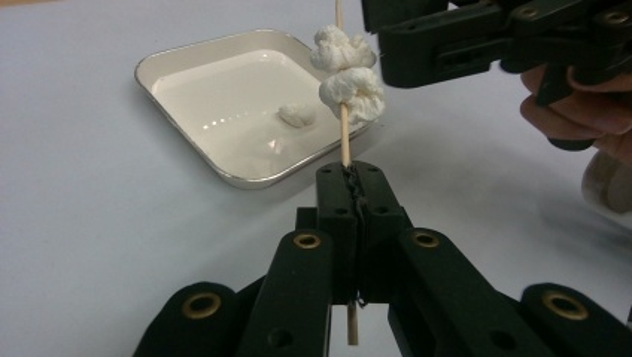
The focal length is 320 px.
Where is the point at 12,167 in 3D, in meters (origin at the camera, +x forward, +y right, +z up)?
(0.189, -0.179, 0.007)

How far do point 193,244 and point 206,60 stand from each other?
0.572 feet

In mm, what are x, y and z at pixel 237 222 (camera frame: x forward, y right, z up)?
(197, -48, -26)

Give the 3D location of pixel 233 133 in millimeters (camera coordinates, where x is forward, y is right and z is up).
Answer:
(241, -62, 34)

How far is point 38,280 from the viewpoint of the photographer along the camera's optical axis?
0.510 ft

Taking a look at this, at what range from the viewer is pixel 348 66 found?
10.5cm

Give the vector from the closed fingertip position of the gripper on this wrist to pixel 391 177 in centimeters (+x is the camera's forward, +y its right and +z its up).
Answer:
(13.4, 4.8, 0.8)

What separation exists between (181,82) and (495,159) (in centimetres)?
27.9

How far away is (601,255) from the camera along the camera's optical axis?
0.243 m

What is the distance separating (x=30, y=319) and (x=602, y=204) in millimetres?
348

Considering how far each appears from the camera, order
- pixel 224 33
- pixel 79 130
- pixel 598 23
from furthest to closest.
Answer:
pixel 224 33, pixel 79 130, pixel 598 23

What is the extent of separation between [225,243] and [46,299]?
3.35 inches

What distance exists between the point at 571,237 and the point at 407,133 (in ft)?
0.490

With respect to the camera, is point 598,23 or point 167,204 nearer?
point 598,23

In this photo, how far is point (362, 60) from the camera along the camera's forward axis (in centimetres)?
10.8

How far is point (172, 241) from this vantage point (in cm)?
18.1

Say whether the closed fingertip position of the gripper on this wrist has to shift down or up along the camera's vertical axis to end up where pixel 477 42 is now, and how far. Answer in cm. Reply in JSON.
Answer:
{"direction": "up", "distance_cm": 5.5}

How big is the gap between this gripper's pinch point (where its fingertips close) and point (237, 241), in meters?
0.098

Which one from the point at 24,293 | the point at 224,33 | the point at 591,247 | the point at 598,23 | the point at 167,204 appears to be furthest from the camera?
the point at 224,33

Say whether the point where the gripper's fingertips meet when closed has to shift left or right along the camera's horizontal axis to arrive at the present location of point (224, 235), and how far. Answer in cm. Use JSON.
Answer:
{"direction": "left", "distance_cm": 6.3}

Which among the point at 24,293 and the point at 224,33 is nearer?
the point at 24,293

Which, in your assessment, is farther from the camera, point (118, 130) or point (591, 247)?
point (591, 247)

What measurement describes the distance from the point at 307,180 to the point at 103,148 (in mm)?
136

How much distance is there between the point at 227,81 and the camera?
0.908 feet

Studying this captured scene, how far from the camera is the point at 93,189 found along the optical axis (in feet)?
0.626

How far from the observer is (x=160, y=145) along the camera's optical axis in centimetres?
22.2

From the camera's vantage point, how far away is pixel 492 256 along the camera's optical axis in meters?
0.220
